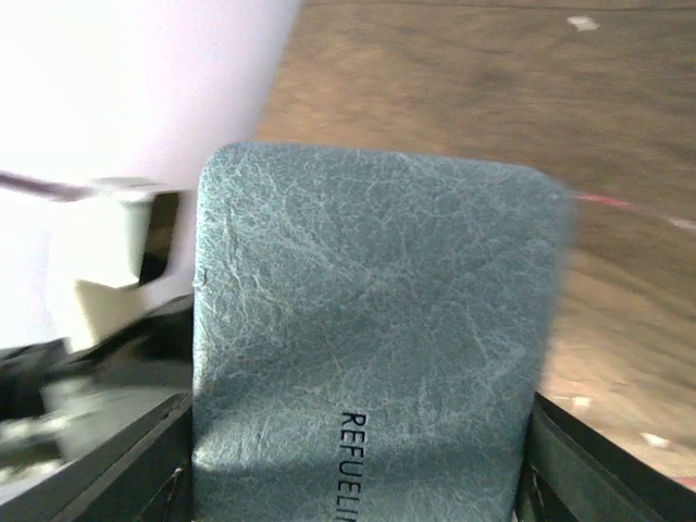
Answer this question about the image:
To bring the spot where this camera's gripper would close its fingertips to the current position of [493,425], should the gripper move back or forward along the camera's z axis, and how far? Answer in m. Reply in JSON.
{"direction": "back", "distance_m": 0.017}

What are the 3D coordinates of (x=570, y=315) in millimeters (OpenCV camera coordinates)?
(133, 32, 249)

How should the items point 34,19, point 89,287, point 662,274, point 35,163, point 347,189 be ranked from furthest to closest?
1. point 35,163
2. point 34,19
3. point 662,274
4. point 89,287
5. point 347,189

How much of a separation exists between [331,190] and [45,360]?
0.189 meters

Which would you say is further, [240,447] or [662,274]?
[662,274]

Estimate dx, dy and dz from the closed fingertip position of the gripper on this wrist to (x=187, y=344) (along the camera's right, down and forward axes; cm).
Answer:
(-7.7, 0.5, 10.7)

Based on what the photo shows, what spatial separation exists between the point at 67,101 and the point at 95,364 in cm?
47.8

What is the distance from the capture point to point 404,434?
80 millimetres

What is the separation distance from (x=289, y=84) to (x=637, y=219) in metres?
0.421

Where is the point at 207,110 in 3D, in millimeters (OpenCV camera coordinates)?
(-195, -211, 592)

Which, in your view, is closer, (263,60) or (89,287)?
(89,287)

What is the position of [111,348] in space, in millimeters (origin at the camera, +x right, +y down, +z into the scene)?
(-100, 37, 179)

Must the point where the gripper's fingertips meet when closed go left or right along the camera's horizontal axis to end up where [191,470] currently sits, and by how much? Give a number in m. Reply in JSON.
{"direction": "left", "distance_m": 0.031}

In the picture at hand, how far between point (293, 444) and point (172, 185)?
0.604m

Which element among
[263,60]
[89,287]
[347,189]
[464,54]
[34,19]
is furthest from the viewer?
[263,60]

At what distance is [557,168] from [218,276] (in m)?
0.252

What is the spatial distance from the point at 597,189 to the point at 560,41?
0.105m

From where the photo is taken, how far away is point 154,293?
26.85 inches

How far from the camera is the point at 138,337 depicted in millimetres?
195

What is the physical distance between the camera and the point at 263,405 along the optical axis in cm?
8.0

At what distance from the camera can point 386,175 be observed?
7.4 cm

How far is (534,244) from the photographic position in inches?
2.94

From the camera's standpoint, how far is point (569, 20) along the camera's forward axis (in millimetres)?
270

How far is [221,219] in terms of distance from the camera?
0.251ft

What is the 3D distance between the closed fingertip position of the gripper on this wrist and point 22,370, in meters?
0.177

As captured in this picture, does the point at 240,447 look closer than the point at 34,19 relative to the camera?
Yes

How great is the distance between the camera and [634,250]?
0.228m
